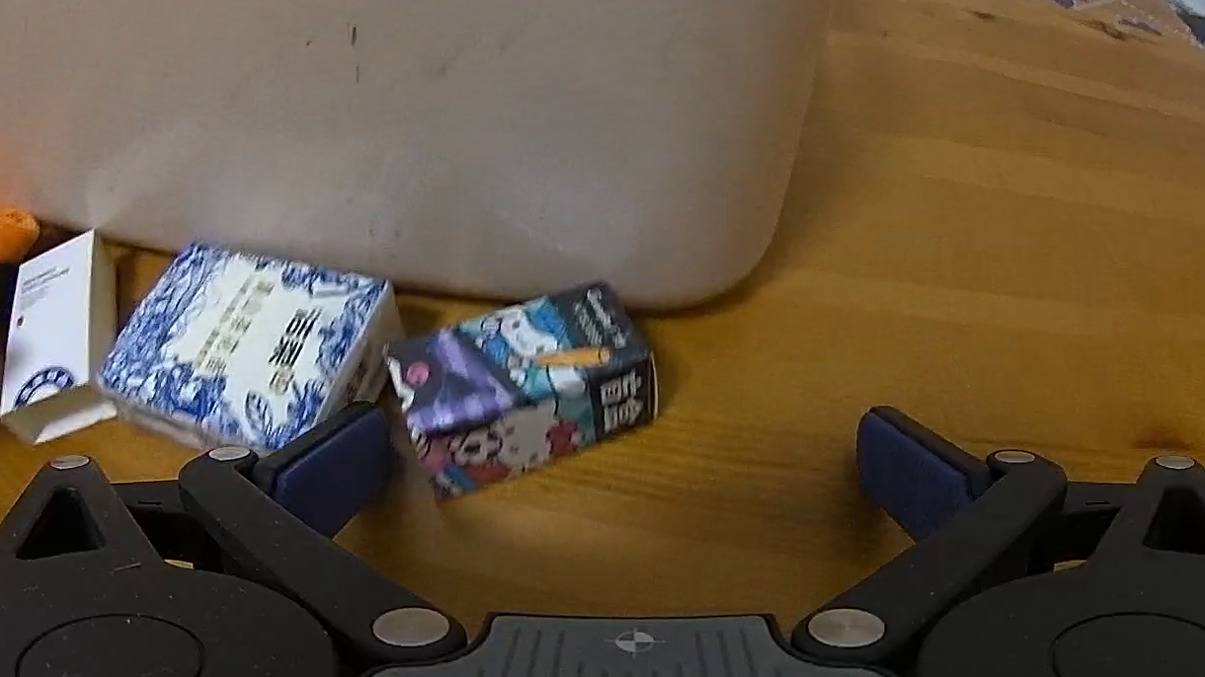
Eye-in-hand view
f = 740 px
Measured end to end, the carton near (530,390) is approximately 5 centimeters.
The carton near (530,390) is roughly 3 centimeters across.
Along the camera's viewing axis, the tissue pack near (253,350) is 14 centimeters out.
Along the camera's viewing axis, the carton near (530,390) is 14 centimeters out.
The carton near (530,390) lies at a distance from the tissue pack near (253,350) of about 6 centimeters.
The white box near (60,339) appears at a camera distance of 15 centimeters.
